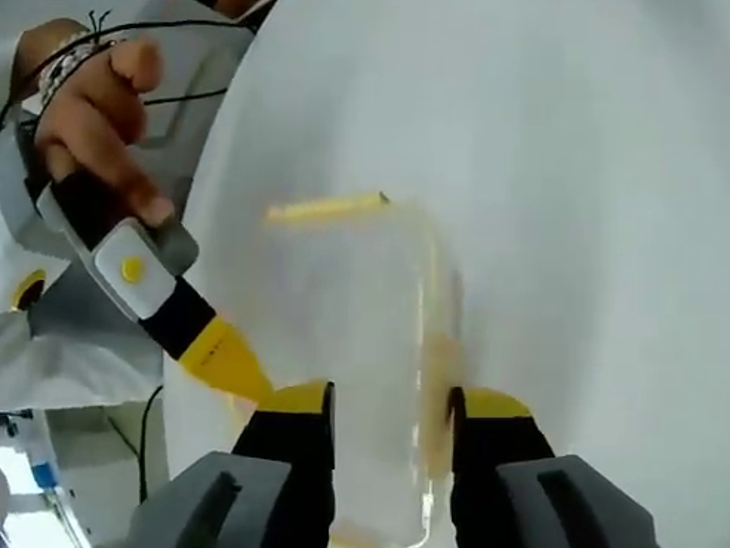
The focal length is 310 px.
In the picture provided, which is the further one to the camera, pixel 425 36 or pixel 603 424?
pixel 425 36

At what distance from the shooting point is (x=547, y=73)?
0.172m

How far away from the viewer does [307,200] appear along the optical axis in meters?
0.237

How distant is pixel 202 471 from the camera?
55mm

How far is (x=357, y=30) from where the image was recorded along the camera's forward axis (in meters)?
0.250

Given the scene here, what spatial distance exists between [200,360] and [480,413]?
100mm

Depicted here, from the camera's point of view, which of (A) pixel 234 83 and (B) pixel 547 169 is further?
(A) pixel 234 83

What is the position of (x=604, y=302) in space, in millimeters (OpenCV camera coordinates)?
(142, 20, 147)

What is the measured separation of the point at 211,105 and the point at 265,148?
0.492ft

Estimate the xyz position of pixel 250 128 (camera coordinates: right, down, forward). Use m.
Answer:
(-0.119, -0.146, 0.281)

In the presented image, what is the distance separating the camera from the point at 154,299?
9.2 cm

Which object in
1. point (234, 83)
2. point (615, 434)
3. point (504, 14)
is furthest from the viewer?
point (234, 83)

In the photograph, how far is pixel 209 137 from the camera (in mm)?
311

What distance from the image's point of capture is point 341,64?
0.248 meters

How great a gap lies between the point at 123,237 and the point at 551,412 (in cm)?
22.6

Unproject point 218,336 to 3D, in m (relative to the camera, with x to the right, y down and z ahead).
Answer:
(-0.056, 0.024, 0.108)

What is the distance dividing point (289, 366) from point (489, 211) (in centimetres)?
17.8

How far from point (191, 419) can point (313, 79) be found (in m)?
0.364

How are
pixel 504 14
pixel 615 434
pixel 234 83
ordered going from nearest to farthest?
pixel 615 434 → pixel 504 14 → pixel 234 83

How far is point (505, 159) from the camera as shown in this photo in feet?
0.595

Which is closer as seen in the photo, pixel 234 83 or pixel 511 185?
pixel 511 185

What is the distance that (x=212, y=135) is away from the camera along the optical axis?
30.8cm

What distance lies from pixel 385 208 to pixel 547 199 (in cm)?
10.5
